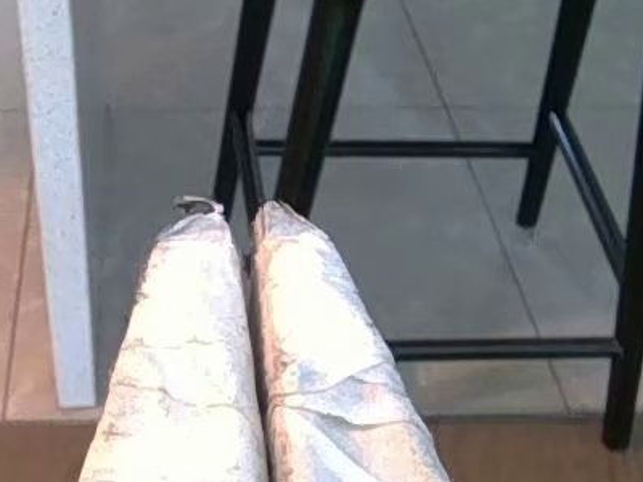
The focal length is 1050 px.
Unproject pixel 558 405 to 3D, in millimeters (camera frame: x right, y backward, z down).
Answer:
(254, -1197, 182)

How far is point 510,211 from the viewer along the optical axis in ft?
4.811

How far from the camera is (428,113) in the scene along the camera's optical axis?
1643mm

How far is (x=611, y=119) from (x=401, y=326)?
60.1cm

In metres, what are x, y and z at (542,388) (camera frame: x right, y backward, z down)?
(0.240, -1.212, 0.165)

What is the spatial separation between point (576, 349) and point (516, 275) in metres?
0.299

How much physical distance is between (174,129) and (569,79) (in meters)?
0.580

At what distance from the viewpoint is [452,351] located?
3.456 feet

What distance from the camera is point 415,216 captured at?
144.0 cm

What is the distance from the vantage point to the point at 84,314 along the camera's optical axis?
39.88 inches

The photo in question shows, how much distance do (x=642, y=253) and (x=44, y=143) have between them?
0.552 metres

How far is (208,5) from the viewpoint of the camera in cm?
185.5

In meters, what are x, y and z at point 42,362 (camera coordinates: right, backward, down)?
(-0.317, -1.153, 0.137)

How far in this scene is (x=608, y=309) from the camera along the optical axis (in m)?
1.334

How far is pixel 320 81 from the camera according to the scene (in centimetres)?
86.2

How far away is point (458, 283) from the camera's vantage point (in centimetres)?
134.2
